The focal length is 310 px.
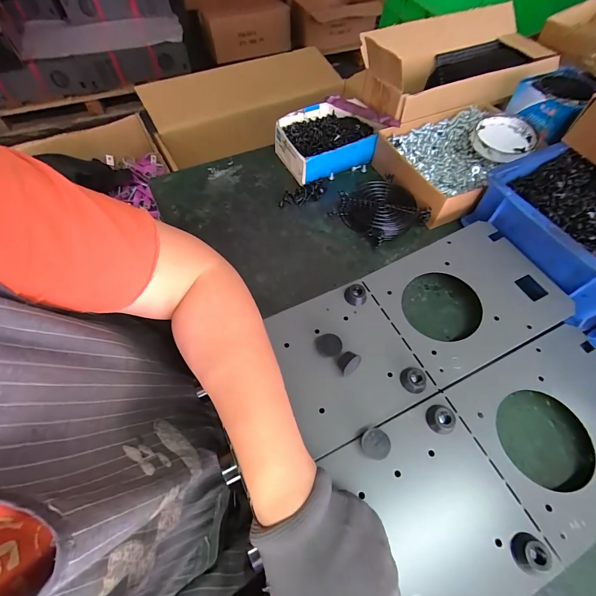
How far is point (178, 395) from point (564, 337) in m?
0.429

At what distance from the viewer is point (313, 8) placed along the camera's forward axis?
195.5cm

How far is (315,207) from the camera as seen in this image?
45.7 centimetres

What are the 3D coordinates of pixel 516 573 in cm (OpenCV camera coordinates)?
(16.7, 21.1, 23.7)

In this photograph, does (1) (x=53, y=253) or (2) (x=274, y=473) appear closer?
(1) (x=53, y=253)

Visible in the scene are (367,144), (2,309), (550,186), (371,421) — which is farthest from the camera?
(367,144)

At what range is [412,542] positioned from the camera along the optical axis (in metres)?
0.251

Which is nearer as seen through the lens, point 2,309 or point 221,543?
point 2,309

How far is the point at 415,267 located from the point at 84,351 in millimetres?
340

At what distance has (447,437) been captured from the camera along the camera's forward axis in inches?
11.23

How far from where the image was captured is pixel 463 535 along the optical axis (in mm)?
252

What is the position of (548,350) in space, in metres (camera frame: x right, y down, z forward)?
(0.269, 0.056, 0.331)

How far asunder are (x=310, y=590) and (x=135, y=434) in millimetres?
177

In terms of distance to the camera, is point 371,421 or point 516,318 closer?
point 371,421

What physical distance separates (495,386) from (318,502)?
21.8cm

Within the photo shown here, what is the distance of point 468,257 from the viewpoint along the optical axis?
375 millimetres

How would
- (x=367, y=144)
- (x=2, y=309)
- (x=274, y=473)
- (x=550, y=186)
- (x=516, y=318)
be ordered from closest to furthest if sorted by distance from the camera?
(x=2, y=309)
(x=274, y=473)
(x=516, y=318)
(x=550, y=186)
(x=367, y=144)

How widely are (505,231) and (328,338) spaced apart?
0.268m

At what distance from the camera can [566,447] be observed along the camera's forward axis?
29.8 centimetres

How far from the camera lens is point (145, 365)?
281 millimetres

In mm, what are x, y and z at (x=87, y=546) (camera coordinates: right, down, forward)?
(-107, 126, 157)

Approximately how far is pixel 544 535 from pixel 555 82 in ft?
1.956

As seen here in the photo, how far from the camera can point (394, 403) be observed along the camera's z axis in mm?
302
